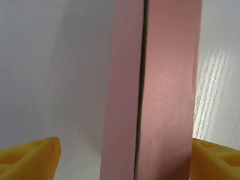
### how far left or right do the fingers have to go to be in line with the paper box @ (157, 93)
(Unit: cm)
Right by 1.7 centimeters.

